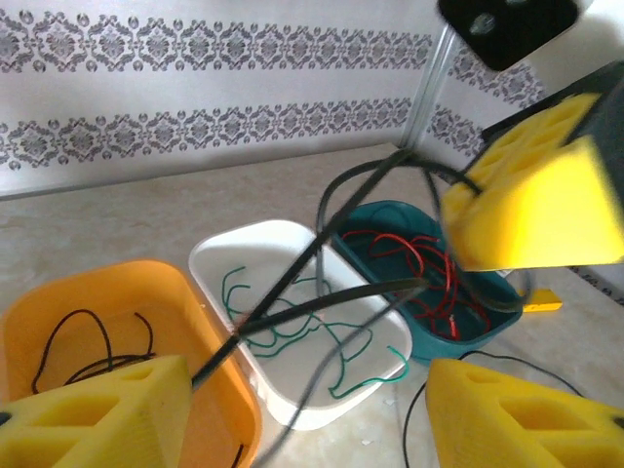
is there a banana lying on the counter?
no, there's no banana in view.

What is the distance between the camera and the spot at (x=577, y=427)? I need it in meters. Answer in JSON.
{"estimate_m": 0.063}

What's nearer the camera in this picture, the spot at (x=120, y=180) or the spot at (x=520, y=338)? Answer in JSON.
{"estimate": "spot at (x=520, y=338)"}

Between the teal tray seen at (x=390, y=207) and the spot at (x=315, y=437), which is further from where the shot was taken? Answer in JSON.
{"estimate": "teal tray seen at (x=390, y=207)"}

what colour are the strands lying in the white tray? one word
green

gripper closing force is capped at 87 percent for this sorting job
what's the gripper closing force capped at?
it's capped at 87 percent.

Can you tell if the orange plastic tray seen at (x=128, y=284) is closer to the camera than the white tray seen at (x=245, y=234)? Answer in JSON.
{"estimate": true}

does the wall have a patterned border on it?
yes, it does

